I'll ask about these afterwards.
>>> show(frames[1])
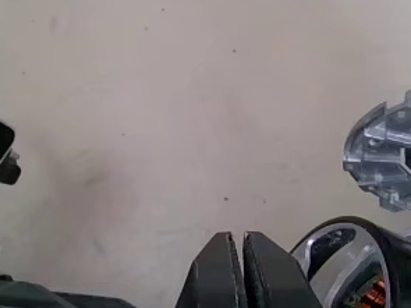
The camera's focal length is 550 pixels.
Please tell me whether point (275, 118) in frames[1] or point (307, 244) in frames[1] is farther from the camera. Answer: Looking at point (275, 118) in frames[1] and point (307, 244) in frames[1], the one further back is point (275, 118) in frames[1].
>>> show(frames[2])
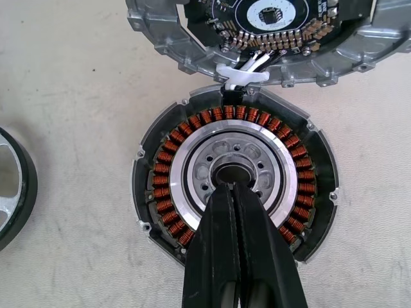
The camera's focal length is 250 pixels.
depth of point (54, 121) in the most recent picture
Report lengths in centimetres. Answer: The camera's distance to point (54, 121) in the most recent picture comes out to 15.5 cm.
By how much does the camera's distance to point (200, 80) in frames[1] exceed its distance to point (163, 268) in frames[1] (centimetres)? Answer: Point (200, 80) in frames[1] is more remote from the camera than point (163, 268) in frames[1] by 7.6 cm.
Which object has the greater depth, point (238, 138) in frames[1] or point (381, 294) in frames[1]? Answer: Depth comparison of point (238, 138) in frames[1] and point (381, 294) in frames[1]: the farther is point (238, 138) in frames[1].
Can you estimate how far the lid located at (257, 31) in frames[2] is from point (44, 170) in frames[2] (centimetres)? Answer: The segment joining point (44, 170) in frames[2] and the lid located at (257, 31) in frames[2] has a length of 13.4 cm.
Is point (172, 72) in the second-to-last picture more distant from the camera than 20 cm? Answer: yes
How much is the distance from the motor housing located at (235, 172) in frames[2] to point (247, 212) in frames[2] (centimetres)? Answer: The Euclidean distance from the motor housing located at (235, 172) in frames[2] to point (247, 212) in frames[2] measures 4.1 cm.
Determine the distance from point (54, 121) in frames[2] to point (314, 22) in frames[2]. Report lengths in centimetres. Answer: The segment joining point (54, 121) in frames[2] and point (314, 22) in frames[2] has a length of 14.9 cm.
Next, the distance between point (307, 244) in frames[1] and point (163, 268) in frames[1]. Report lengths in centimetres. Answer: The distance of point (307, 244) in frames[1] from point (163, 268) in frames[1] is about 8.3 cm.
